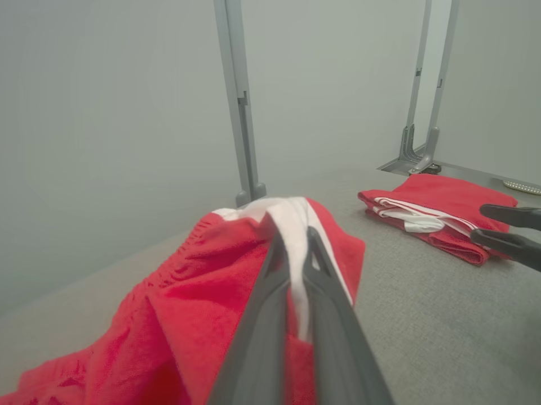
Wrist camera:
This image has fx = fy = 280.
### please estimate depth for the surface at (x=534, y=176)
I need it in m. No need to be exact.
1.01 metres

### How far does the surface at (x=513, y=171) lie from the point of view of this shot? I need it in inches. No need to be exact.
42 inches

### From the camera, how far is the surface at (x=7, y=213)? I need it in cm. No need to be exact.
50 centimetres

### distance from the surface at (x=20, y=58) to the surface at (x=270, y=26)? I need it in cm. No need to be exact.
50 centimetres

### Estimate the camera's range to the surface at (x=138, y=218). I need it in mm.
663 millimetres

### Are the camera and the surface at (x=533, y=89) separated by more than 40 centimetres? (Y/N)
Y

